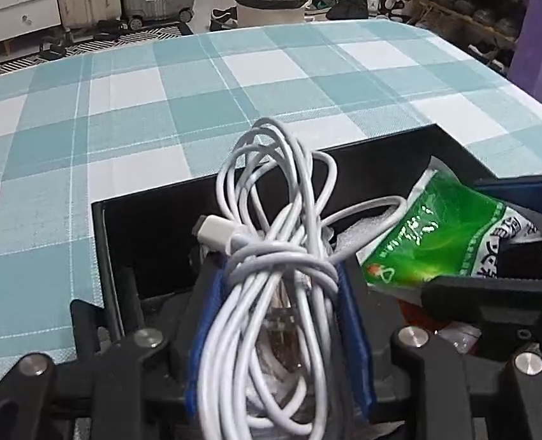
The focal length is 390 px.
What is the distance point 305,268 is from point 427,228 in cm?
6.9

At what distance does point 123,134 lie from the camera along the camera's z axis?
301mm

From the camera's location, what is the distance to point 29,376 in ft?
0.217

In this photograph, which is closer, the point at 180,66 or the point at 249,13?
the point at 180,66

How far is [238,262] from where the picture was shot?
10.8 cm

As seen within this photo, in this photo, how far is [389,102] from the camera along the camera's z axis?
0.351 m

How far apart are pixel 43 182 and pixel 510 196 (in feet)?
0.966

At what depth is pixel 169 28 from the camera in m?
1.586

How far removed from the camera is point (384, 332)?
8.5 centimetres

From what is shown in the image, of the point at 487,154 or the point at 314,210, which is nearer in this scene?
the point at 314,210

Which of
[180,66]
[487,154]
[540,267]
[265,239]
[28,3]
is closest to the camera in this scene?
[265,239]

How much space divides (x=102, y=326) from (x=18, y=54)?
1.892 m

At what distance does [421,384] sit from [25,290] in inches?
8.35

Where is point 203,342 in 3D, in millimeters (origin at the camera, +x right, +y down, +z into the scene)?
(-16, 29, 87)

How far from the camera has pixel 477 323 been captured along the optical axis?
0.111 m

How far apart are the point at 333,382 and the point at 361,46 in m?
0.443

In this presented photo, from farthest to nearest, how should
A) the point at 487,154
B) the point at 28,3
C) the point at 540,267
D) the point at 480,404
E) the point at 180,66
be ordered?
the point at 28,3 → the point at 180,66 → the point at 487,154 → the point at 540,267 → the point at 480,404

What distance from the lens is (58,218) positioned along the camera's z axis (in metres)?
0.234

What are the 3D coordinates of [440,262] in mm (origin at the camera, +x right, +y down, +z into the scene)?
(61, 17, 132)

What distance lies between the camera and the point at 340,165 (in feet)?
0.602

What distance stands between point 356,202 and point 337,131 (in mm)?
122

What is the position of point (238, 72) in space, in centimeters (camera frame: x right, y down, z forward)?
(-3.4, -15.1, 38.1)

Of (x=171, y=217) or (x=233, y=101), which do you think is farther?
(x=233, y=101)
